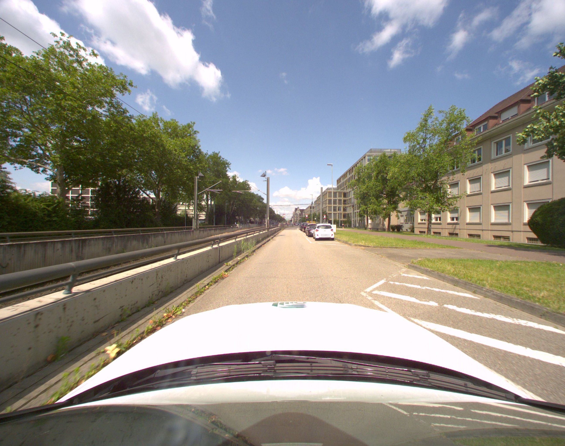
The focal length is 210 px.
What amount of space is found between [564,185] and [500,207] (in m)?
5.78

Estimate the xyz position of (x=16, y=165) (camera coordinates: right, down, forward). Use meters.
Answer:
(-25.08, -5.12, 19.61)

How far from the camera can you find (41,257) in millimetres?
8890

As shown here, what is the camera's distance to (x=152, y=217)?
33.5m

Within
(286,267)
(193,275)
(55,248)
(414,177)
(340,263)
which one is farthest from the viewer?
(414,177)

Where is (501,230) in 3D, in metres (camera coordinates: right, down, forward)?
(23.36, 0.93, 23.00)

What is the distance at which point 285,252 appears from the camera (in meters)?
11.4

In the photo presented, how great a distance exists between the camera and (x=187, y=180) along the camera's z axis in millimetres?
29965

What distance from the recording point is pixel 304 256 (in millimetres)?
9901

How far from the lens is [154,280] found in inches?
153

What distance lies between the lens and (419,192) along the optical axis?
25193 millimetres

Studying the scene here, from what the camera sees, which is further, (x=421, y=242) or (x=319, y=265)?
(x=421, y=242)

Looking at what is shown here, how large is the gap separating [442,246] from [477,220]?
63.2 ft

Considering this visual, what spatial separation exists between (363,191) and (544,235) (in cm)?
3019

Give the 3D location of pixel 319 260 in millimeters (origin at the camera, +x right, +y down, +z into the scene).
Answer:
(1356, 1566, 8629)

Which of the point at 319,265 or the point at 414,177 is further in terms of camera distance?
the point at 414,177

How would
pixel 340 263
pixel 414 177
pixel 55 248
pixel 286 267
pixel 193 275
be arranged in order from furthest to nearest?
pixel 414 177 > pixel 55 248 > pixel 340 263 > pixel 286 267 > pixel 193 275

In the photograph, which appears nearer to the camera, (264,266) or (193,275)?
(193,275)

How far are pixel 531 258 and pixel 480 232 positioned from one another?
2069 cm

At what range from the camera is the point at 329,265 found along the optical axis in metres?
7.68

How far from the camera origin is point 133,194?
93.5 ft

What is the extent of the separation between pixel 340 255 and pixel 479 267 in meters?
4.95

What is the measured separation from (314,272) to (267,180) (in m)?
19.2
